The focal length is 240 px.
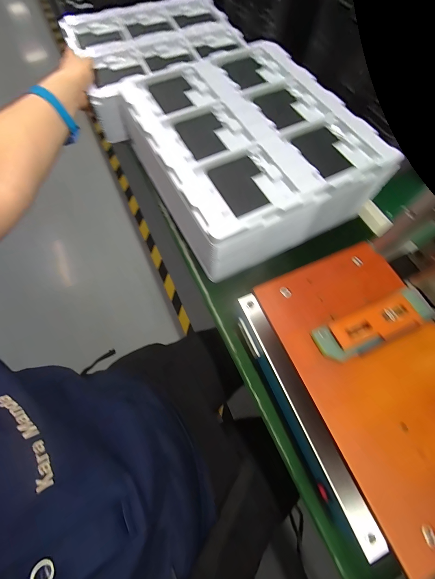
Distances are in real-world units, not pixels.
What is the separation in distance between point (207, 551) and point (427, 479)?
297 millimetres

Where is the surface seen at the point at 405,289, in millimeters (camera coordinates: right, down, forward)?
(180, 0, 234)

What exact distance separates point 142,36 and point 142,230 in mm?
848

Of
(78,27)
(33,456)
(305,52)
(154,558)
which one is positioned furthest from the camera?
(78,27)

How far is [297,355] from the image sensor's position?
23.4cm

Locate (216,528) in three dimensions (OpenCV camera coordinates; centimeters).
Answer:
(-0.2, 33.5, 34.1)

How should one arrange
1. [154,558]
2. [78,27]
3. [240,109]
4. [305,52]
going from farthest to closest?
[78,27]
[305,52]
[240,109]
[154,558]

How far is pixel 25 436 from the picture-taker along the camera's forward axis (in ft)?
0.511

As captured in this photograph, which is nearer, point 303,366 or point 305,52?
point 303,366

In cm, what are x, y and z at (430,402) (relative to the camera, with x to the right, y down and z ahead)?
(17.7, 9.4, 20.2)

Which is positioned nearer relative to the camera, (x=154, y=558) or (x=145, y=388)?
(x=154, y=558)

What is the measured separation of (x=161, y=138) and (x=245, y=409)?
21.53 inches

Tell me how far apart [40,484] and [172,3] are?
2.881ft

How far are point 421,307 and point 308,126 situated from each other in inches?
10.84

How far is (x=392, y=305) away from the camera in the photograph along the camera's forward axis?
0.726 ft

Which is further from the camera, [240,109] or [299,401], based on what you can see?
[240,109]

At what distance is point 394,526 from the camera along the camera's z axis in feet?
0.573

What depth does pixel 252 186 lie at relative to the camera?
0.312m

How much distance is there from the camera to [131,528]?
0.177 metres

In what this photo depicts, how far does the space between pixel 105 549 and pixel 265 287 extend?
0.742 feet

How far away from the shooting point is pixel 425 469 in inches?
7.20

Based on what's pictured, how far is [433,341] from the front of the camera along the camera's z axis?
0.219m

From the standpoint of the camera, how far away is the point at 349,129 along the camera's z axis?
1.138 feet
